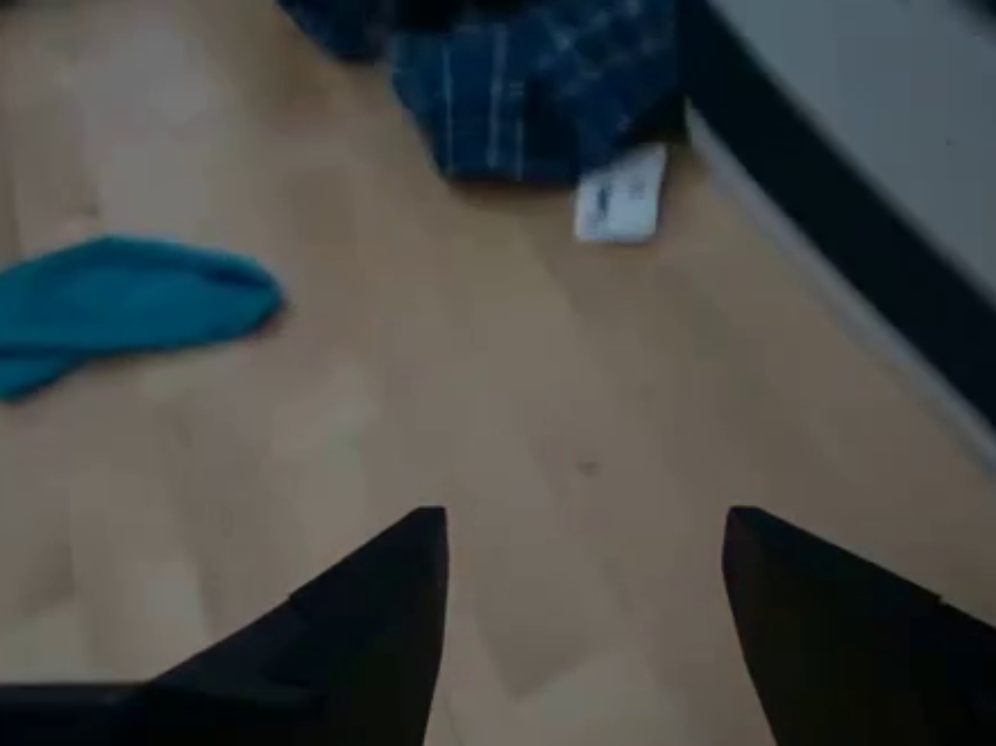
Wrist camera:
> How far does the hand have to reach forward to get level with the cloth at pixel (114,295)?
around 22.5 cm
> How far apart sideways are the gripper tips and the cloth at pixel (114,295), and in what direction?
left 18.7 cm
